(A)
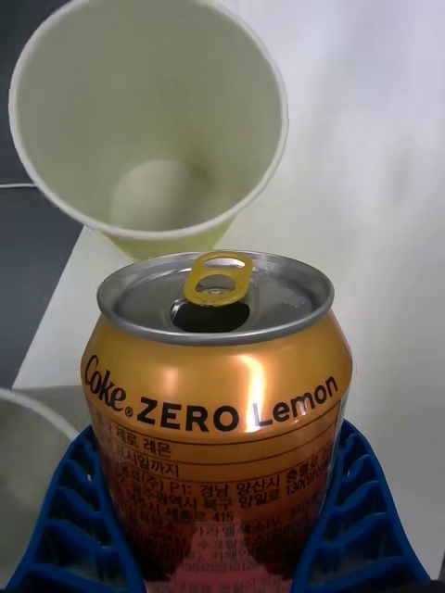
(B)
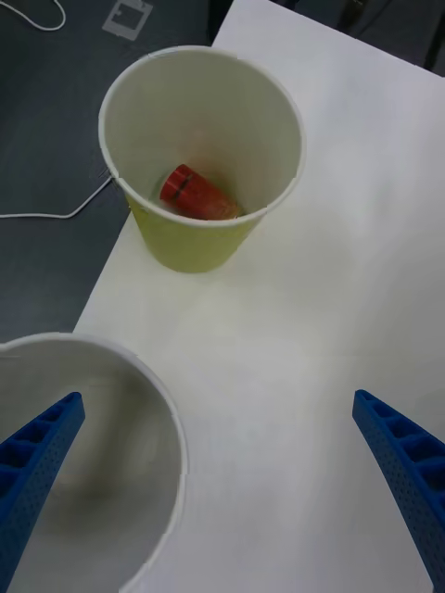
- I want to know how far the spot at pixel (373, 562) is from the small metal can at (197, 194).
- I get 57.9 cm.
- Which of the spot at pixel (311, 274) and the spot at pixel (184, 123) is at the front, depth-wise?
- The spot at pixel (184, 123), I think.
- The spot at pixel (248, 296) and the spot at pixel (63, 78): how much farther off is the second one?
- The spot at pixel (63, 78) sits 94.1 cm further back.
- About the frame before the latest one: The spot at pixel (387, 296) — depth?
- I'd say 52.8 cm.
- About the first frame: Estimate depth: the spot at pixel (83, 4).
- Depth: 27.9 cm.
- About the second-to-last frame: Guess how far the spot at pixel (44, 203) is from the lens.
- It's roughly 125.0 cm from the lens.
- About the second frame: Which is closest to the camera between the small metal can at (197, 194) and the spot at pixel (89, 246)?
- Closer: the small metal can at (197, 194)
